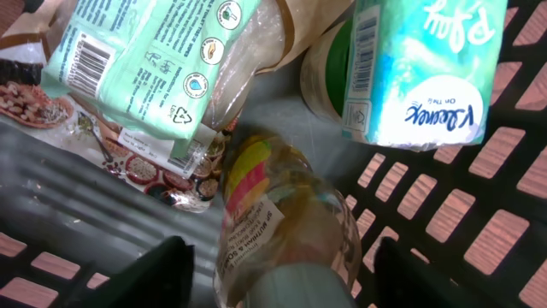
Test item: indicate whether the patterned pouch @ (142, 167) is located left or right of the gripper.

I'd say left.

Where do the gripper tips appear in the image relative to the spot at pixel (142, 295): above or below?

The gripper tips appear above the spot at pixel (142, 295) in the image.

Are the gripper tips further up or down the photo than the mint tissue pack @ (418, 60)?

The gripper tips are further down in the photo.

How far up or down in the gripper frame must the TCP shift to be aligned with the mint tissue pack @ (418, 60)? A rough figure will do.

In the end effector's frame, the vertical correction needed to align with the mint tissue pack @ (418, 60) is 2 inches up.

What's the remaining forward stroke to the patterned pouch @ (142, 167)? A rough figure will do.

I'd say 4 inches.

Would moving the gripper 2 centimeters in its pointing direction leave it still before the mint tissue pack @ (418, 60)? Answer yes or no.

Yes

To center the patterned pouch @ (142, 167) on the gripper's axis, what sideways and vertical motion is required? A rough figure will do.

The in-plane displacement from the gripper axis to the patterned pouch @ (142, 167) amounts to 4 inches left and 1 inch down.

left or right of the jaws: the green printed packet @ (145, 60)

Easy: left.

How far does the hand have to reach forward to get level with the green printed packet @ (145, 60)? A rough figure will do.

I'd say 4 inches.

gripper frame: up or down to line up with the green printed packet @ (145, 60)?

For pointing at the green printed packet @ (145, 60), the required vertical shift in the gripper frame is up.

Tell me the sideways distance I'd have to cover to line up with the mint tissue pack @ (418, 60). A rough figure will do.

2 inches right to line up with the mint tissue pack @ (418, 60).

